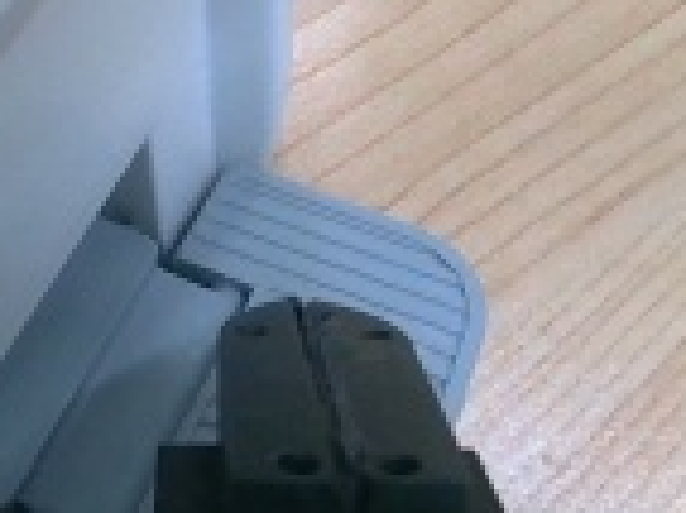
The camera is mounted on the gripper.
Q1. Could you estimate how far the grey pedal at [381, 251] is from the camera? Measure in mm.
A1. Roughly 128 millimetres.

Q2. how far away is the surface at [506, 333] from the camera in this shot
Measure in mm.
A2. Roughly 132 millimetres.

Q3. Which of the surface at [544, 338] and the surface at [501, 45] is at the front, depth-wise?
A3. The surface at [544, 338].

